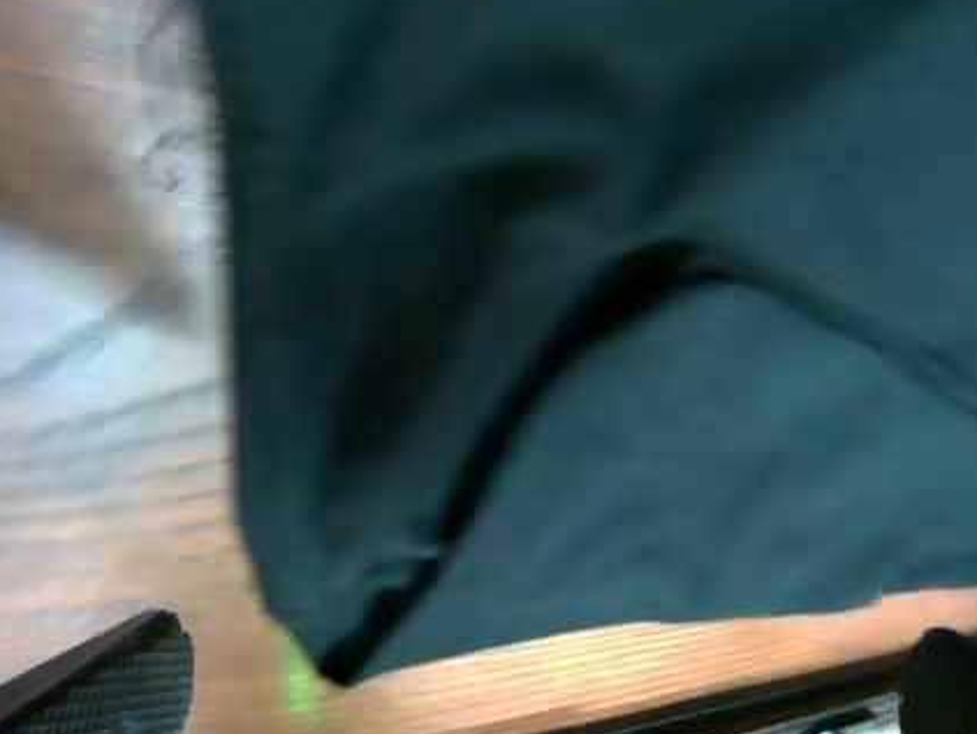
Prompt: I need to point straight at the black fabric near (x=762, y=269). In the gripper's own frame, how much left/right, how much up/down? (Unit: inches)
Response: right by 1.6 in / up by 1.2 in

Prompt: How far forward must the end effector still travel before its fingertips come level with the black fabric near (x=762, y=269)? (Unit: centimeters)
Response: approximately 6.5 cm

